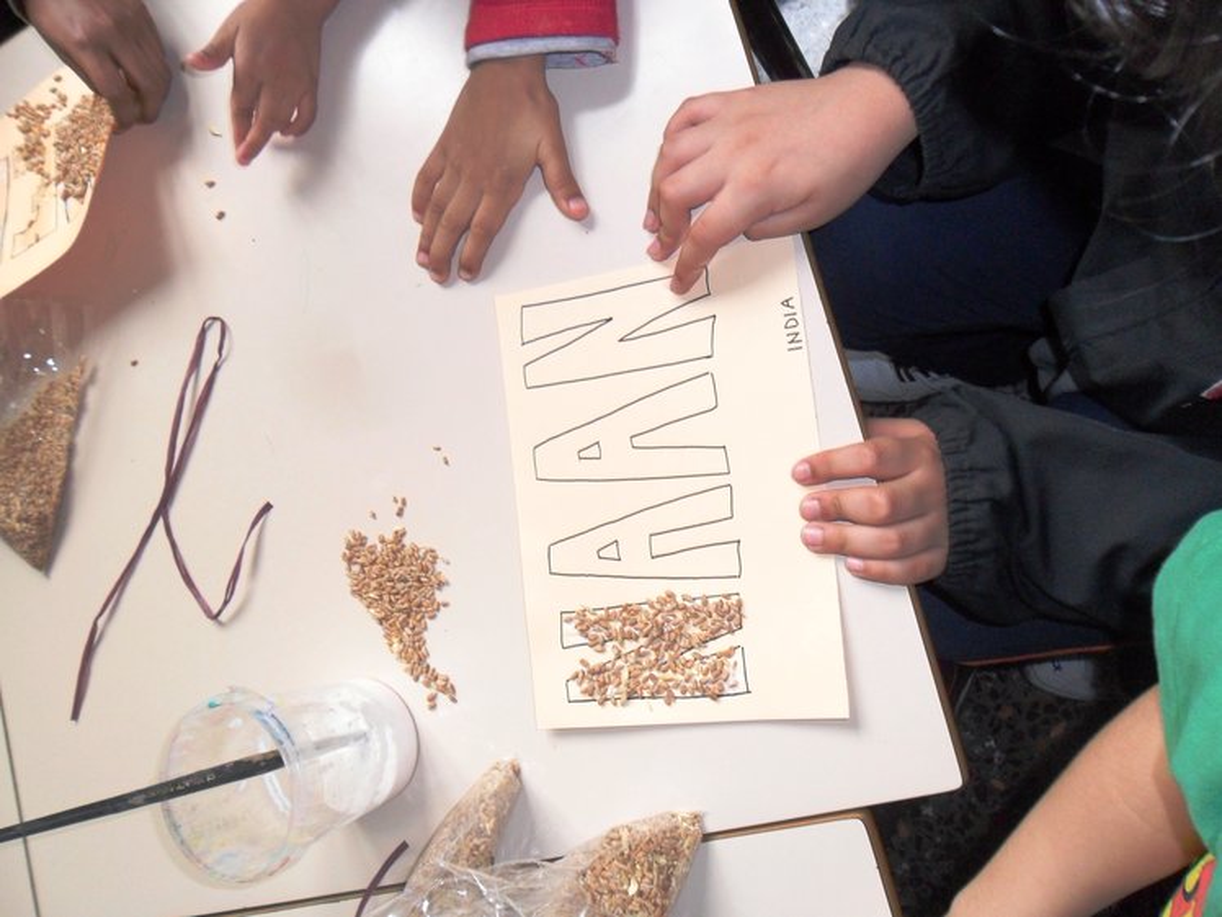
For a two-finger grasp, how wide is the clear plastic cup at (293, 795)?
(A) 1.6 in (B) 0.9 in (C) 2.9 in
C
Is the paper cutout on table at (668, 484) small enough across to fit a 3 in opening?
(A) No (B) Yes
A
Now find how far the sneaker at (891, 378) is from the paper cutout on table at (668, 484).
(A) 23.6 in (B) 11.5 in
B
the depth at the clear plastic cup at (293, 795)?
(A) 56.2 in (B) 34.7 in (C) 90.9 in (D) 21.4 in
D
What size is the clear plastic cup at (293, 795) along its longest edge?
(A) 9.9 in (B) 4.6 in (C) 21.2 in
B
Compute the depth of the paper cutout on table at (668, 484) in camera coordinates.
(A) 14.7 in (B) 22.5 in
B
Depth estimate for the sneaker at (891, 378), please.
(A) 17.5 in (B) 32.0 in (C) 9.6 in
B
